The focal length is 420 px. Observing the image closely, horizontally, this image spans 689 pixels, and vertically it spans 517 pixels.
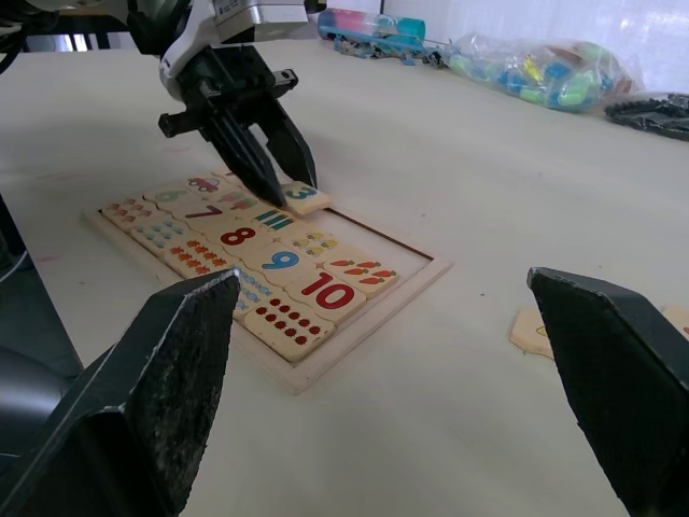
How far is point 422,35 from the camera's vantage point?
0.840m

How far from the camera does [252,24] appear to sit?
8.81 inches

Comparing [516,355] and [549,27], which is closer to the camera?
[516,355]

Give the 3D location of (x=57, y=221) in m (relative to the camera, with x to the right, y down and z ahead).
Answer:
(-0.184, -0.024, 0.267)

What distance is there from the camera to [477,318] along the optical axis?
21.5cm

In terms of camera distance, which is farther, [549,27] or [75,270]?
[549,27]

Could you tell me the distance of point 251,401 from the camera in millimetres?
166

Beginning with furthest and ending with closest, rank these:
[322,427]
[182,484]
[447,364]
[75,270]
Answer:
[75,270] > [447,364] > [322,427] > [182,484]

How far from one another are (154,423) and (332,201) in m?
0.240

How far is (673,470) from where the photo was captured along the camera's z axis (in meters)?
0.061

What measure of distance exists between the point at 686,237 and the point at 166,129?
1.206 ft

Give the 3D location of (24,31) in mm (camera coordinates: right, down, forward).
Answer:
(-240, -170, 312)

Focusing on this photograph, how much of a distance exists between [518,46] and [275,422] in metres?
0.675

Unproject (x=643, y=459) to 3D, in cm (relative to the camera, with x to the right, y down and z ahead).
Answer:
(4.7, 3.1, 6.5)

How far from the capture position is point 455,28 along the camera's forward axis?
3.009 ft

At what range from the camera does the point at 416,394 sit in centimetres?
17.3

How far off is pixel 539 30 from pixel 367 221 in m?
0.748

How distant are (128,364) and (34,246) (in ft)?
0.781

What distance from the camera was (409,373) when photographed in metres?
0.183

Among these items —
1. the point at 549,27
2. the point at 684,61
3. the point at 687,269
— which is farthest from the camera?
the point at 549,27

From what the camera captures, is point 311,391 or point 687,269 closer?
point 311,391

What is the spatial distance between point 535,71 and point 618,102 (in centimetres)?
11.6

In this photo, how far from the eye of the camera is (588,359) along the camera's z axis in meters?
0.078
